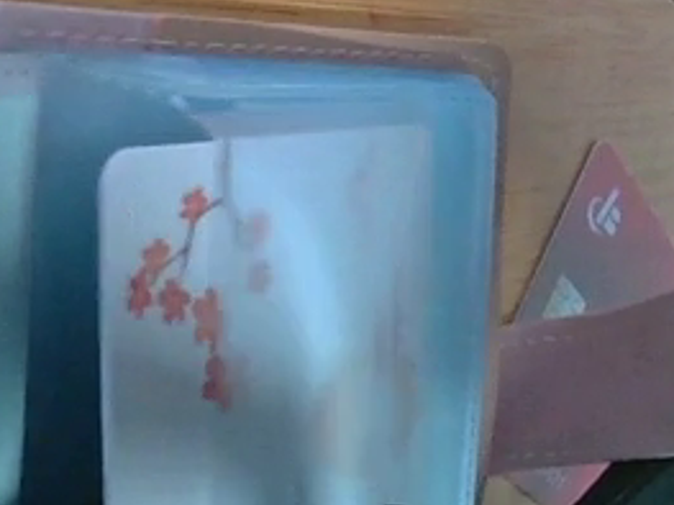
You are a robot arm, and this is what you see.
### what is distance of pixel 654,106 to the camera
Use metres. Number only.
0.176

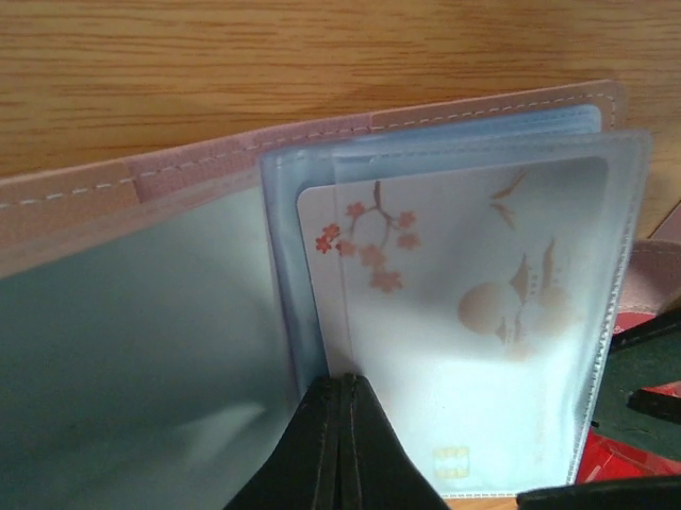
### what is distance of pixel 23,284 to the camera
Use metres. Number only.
0.070

